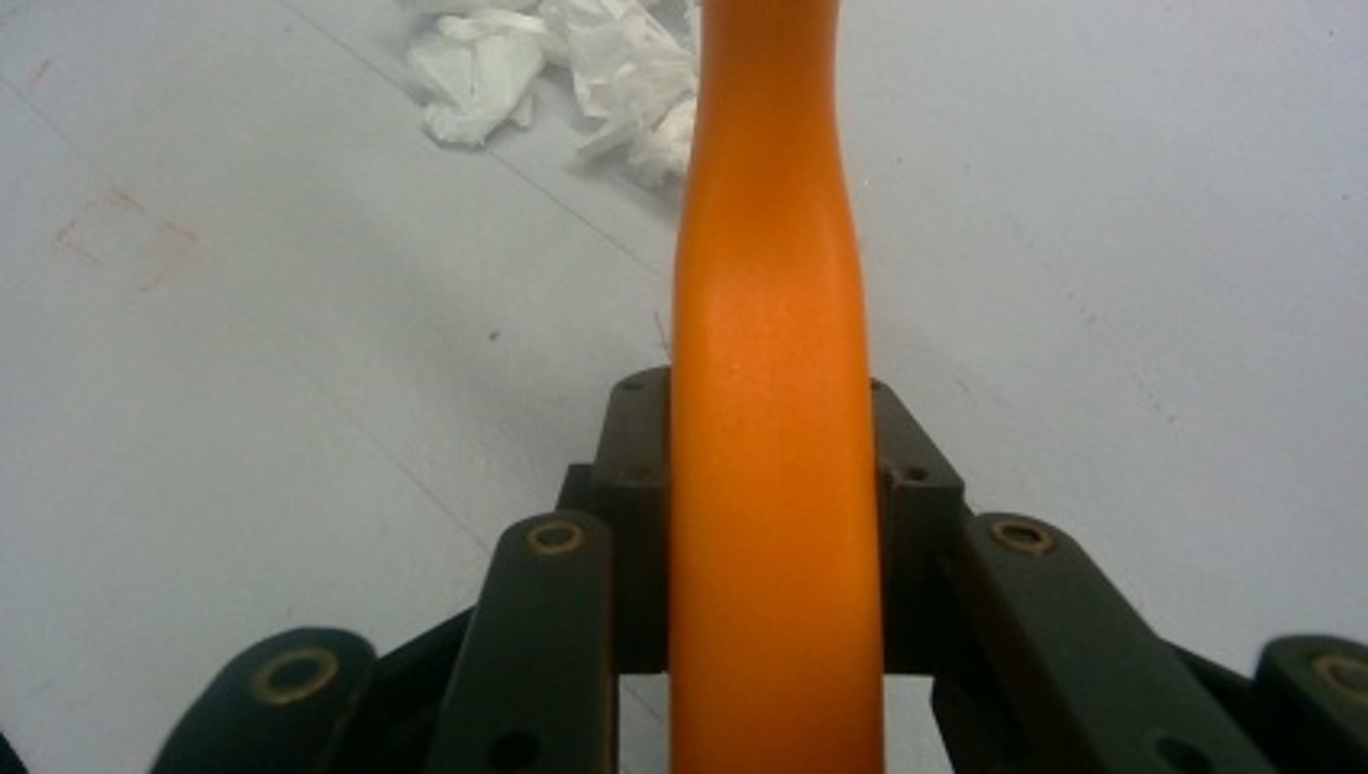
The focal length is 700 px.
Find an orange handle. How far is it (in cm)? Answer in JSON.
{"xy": [775, 640], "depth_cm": 7.1}
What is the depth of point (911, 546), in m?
0.078
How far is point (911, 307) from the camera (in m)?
0.208
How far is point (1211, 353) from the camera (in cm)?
19.9
